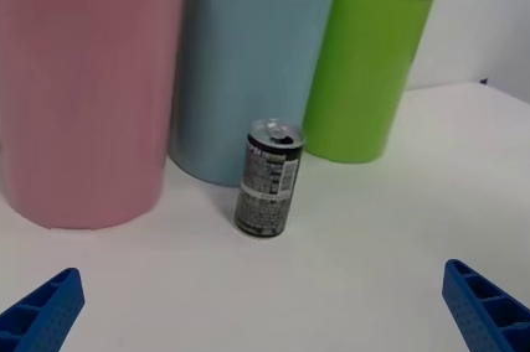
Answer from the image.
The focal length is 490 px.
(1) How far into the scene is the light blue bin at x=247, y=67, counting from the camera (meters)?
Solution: It's about 0.475 meters away.
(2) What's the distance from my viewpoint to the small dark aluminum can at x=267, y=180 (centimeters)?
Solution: Around 43.6 centimeters.
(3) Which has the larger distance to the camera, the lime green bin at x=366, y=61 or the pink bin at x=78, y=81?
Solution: The lime green bin lies farther out.
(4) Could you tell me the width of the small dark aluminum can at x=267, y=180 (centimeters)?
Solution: Probably around 4.9 centimeters.
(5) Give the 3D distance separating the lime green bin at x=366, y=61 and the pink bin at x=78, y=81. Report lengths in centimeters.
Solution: About 32.7 centimeters.
